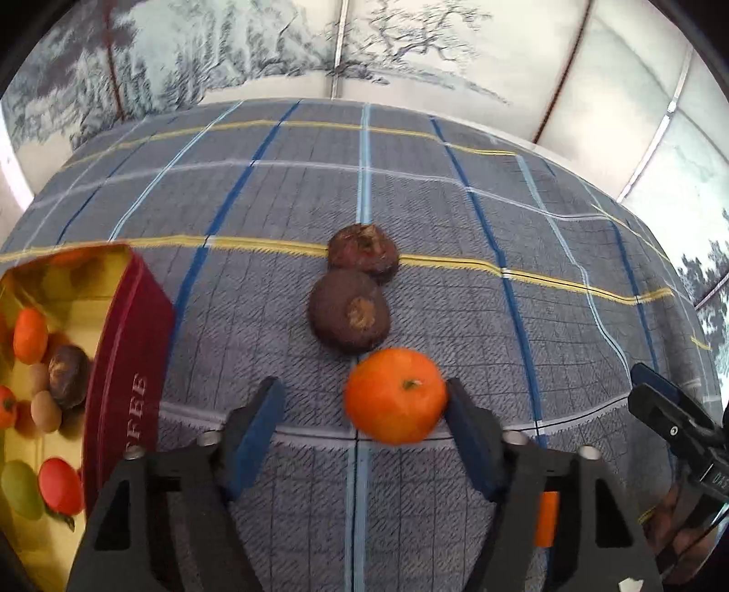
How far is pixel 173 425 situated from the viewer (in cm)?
10.3

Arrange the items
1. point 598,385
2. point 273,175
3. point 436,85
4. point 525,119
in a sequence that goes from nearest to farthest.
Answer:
point 598,385, point 273,175, point 436,85, point 525,119

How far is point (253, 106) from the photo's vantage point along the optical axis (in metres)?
0.321

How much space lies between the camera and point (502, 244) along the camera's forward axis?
0.663 ft

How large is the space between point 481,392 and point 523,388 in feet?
0.097

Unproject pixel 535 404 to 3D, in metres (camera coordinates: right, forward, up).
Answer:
(0.099, 0.133, -0.054)

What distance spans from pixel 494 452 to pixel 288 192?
0.689 ft

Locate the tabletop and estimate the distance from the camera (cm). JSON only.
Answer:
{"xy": [454, 204], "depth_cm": 22.1}

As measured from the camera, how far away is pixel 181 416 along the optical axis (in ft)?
0.348

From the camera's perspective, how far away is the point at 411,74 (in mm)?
412

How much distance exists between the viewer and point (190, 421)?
4.16 inches

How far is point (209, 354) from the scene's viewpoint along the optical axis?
0.411 feet

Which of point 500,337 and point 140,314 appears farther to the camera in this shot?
point 500,337

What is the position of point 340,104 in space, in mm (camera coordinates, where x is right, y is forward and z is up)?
(-34, 341, 309)

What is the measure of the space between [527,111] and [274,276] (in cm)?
68.2

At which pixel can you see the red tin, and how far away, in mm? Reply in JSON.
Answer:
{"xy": [132, 364], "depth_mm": 87}

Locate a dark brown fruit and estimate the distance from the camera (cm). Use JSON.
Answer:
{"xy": [347, 313], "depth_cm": 12.0}

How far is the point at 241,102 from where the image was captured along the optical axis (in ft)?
1.091

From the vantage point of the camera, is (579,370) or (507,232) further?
(507,232)

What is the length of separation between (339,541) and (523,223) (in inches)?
11.02

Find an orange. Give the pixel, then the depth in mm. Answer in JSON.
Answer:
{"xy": [395, 395], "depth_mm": 96}
